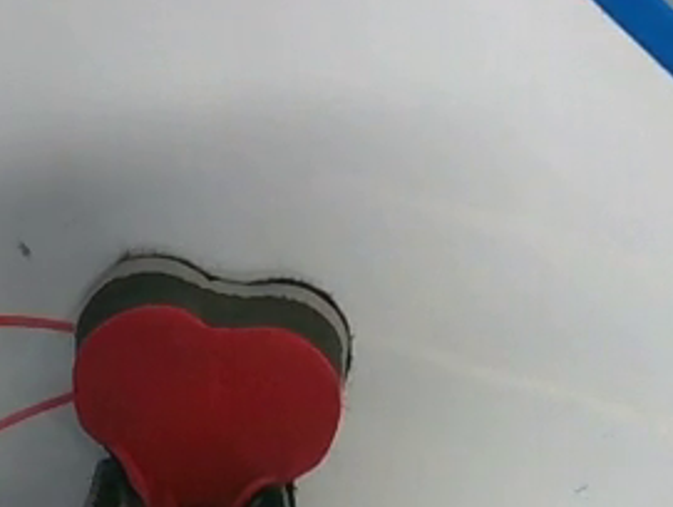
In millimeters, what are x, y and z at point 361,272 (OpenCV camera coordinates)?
(3, 3, 136)

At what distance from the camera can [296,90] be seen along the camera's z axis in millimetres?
128

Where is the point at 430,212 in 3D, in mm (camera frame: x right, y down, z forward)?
(12, -5, 134)

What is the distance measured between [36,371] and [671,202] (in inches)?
3.98

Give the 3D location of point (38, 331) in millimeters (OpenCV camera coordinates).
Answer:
(-42, 11, 132)

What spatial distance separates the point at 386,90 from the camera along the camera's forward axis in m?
0.132

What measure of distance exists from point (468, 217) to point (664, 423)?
0.065 metres

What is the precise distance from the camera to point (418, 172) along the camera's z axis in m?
0.133

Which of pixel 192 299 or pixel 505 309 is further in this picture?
pixel 505 309

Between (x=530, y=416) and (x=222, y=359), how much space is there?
0.067 meters

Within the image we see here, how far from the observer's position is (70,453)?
14.0 centimetres

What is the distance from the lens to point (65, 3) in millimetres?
134

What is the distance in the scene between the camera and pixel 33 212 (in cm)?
12.7

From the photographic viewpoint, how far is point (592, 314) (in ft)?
0.534

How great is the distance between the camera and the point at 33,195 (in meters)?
0.126

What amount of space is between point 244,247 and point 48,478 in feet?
0.154

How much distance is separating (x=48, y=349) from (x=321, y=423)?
4.1cm

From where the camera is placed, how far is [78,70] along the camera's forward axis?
0.409 ft

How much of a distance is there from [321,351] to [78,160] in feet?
0.131
